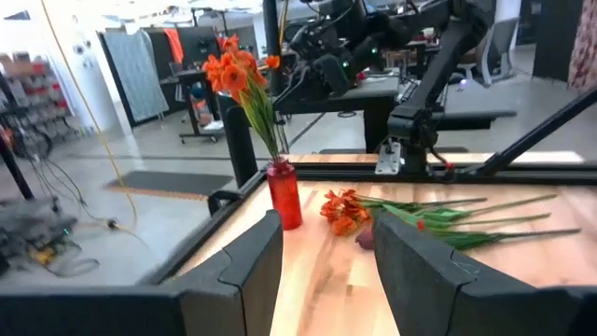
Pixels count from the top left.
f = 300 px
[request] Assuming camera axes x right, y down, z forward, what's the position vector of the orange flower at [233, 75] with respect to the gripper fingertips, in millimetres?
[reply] (-100, -146, 292)
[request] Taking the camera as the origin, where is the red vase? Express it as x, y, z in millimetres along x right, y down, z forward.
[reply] (-35, 4, 532)
